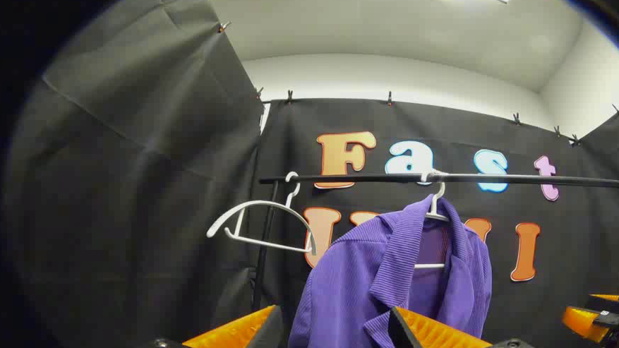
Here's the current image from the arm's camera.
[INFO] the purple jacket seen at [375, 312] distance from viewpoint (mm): 215
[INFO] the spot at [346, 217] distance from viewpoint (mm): 865
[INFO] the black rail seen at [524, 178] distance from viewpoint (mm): 253
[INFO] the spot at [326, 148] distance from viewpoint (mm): 1063
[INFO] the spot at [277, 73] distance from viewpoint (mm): 2743
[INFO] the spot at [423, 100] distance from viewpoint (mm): 1087
